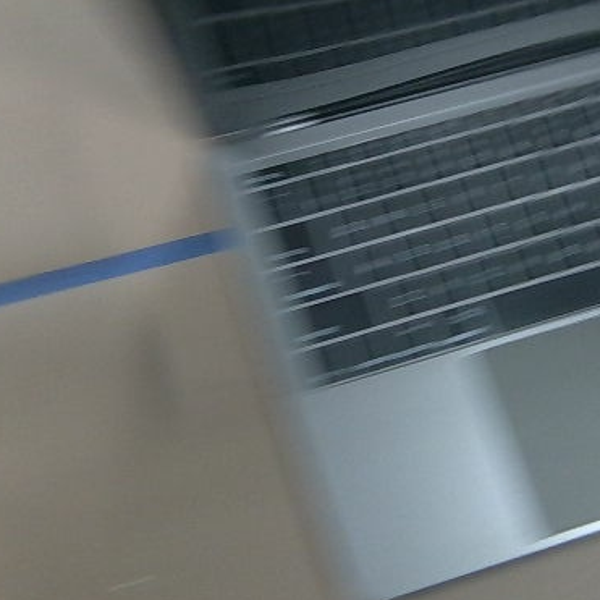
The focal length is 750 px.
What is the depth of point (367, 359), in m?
0.333
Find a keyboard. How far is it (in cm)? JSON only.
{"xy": [429, 240], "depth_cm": 34.2}
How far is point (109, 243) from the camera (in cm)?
33.6
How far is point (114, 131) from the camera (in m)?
0.344
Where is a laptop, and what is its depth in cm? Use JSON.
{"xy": [532, 146], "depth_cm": 35.1}
